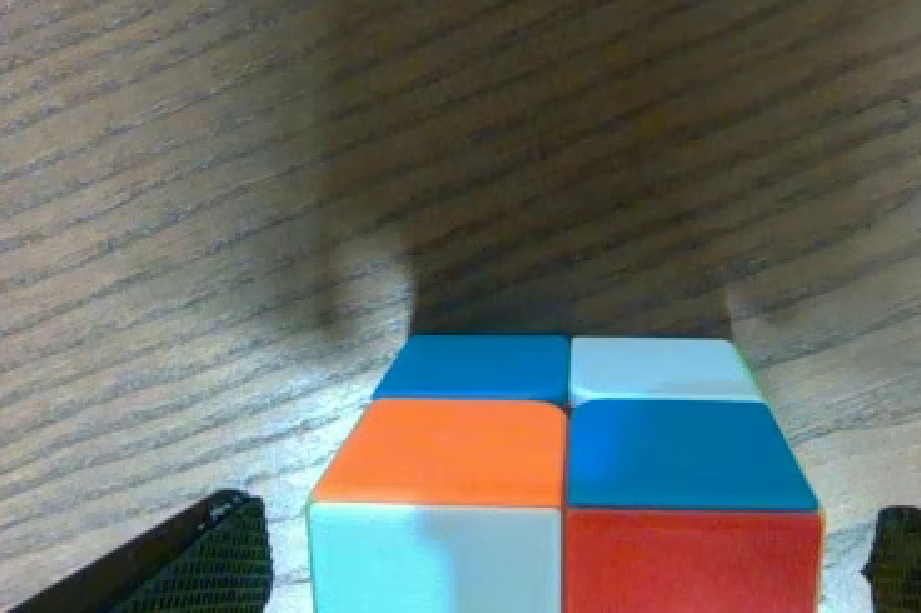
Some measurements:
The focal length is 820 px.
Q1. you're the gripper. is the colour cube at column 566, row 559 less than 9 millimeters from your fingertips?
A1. Nope

